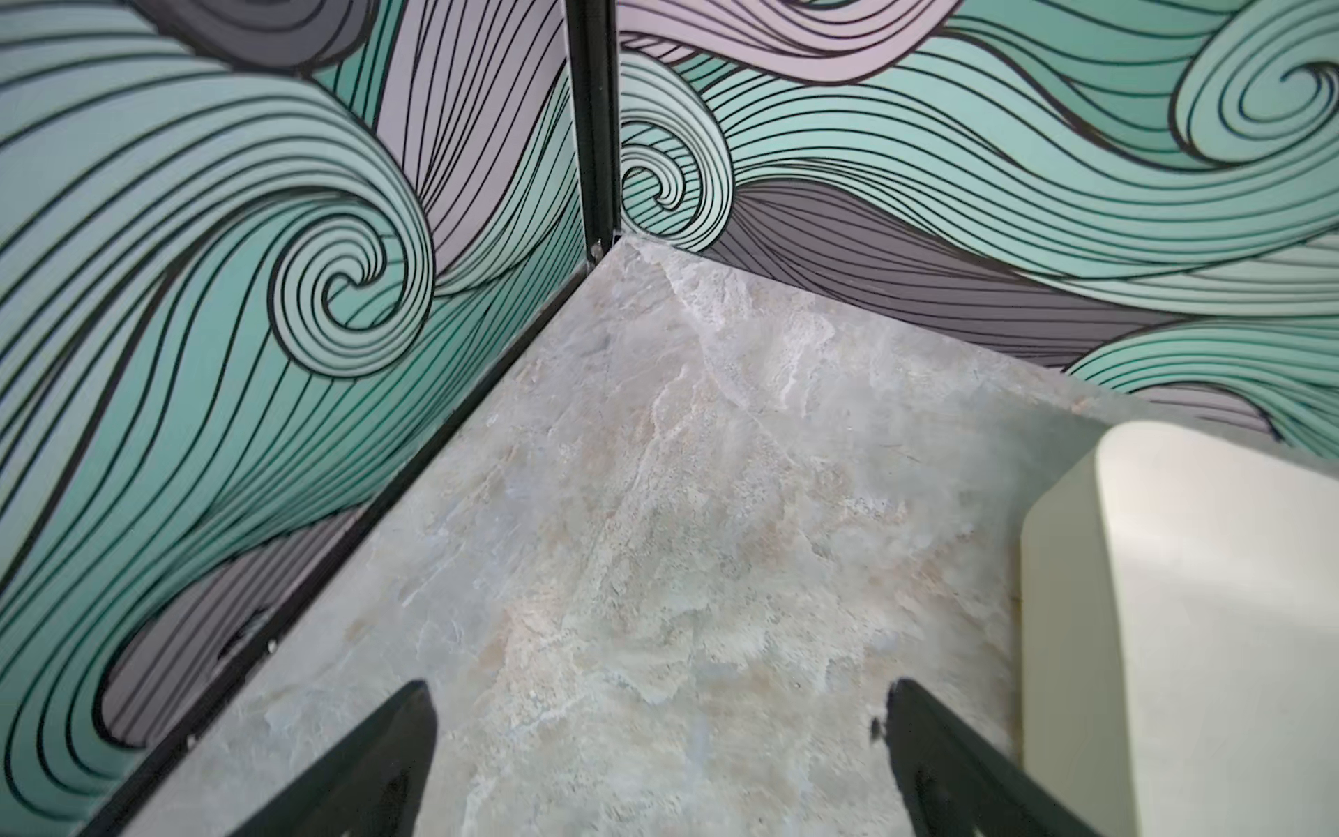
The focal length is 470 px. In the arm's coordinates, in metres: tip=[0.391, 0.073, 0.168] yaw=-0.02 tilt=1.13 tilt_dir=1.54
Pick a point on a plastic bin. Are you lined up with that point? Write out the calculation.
Plastic bin: at (1159, 615)
Spot straight below the gripper: (642, 774)
Gap right in the picture ≈ 0.290 m
Gap up in the picture ≈ 0.066 m
Picture right, in the arm's axes = (cos(yaw), sin(yaw)) = (cos(-0.02), sin(-0.02)) = (1.000, -0.020)
Picture up, in the arm's axes = (-sin(yaw), cos(yaw)) = (0.020, 1.000)
Move = gap right × picture right + gap up × picture up = 0.290 × (1.000, -0.020) + 0.066 × (0.020, 1.000) = (0.291, 0.060) m
Goal = tip + move = (0.391, 0.073) + (0.291, 0.060) = (0.682, 0.133) m
Length of the move = √(0.291² + 0.060²) = 0.297 m
Lined up (within 0.02 m)? 0.297 ≥ 0.02, so no
